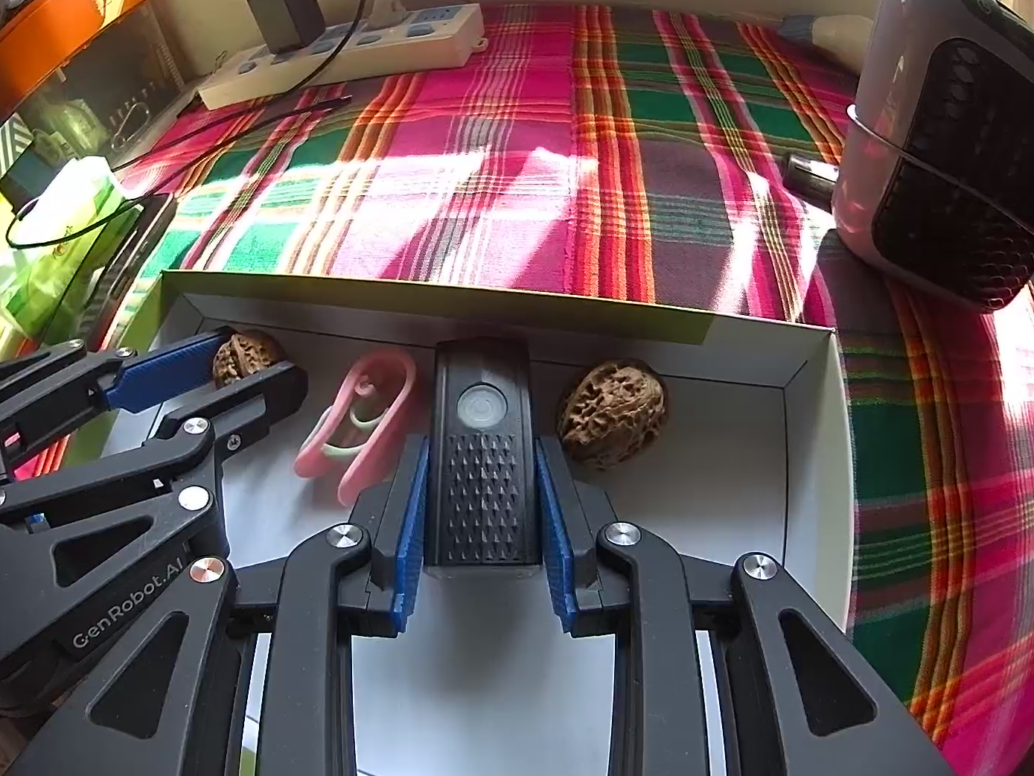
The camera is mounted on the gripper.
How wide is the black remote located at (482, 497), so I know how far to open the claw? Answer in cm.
I'd estimate 2.5 cm.
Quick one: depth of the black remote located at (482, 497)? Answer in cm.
It's 10.4 cm away.
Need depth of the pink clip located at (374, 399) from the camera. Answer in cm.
That's 13.3 cm.
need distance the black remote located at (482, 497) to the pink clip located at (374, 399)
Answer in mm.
My estimate is 47 mm.
